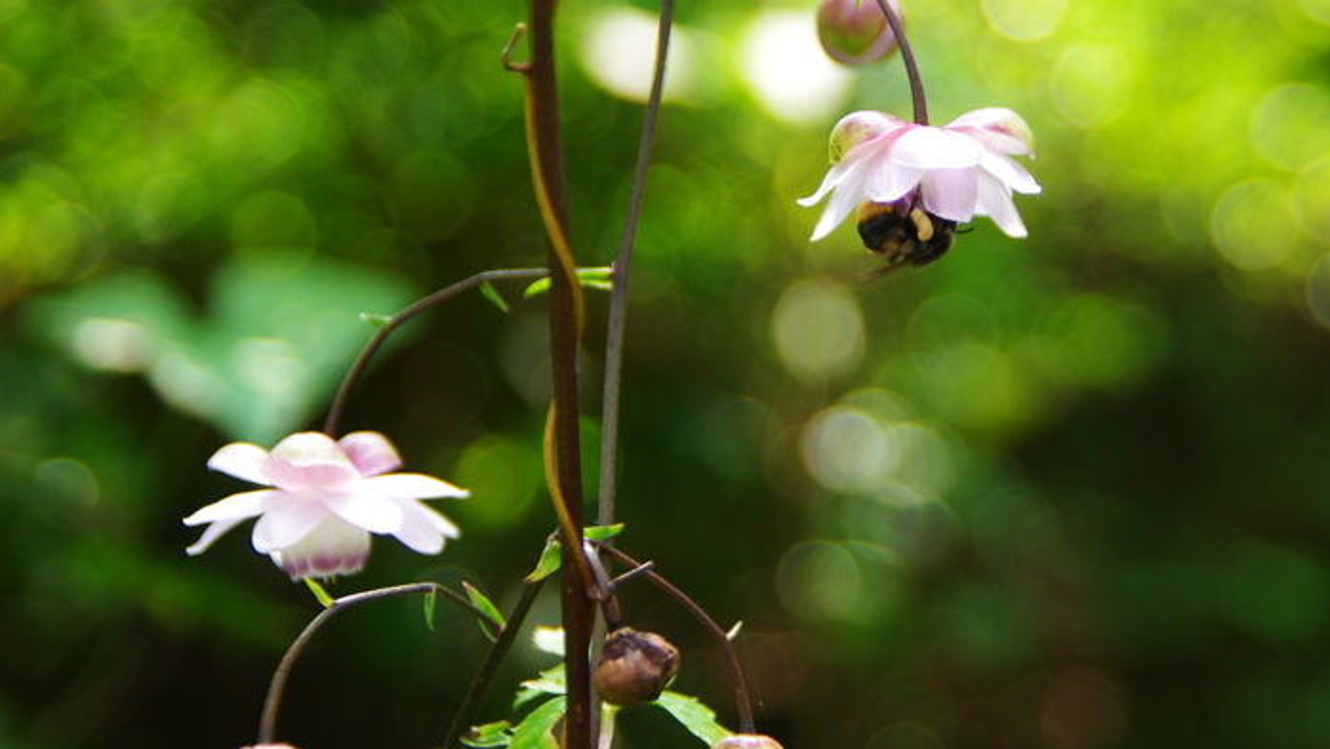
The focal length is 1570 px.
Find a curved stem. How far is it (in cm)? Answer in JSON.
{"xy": [664, 16], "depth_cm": 18.7}
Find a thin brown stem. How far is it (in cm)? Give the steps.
Pixel: (330, 614)
Edges: (261, 700), (439, 584)
Size in the image = sqrt((439 - 261)^2 + (700 - 584)^2) = 212 px
True size ≈ 2.6 cm
Distance from the camera = focal length * true size / size in the image = 1570 * 2.6 / 212 = 19.3 cm
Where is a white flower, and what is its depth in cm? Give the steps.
Pixel: (326, 504)
Edges: (187, 517), (469, 496)
Size in the image = sqrt((469 - 187)^2 + (517 - 496)^2) = 283 px
True size ≈ 3.5 cm
Distance from the camera = focal length * true size / size in the image = 1570 * 3.5 / 283 = 19.4 cm
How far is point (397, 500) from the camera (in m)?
0.199
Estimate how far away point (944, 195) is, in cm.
20.1
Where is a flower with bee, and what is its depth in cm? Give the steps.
Pixel: (923, 182)
Edges: (799, 202), (1031, 157)
Size in the image = sqrt((1031 - 799)^2 + (202 - 157)^2) = 236 px
True size ≈ 3.1 cm
Distance from the camera = focal length * true size / size in the image = 1570 * 3.1 / 236 = 20.6 cm
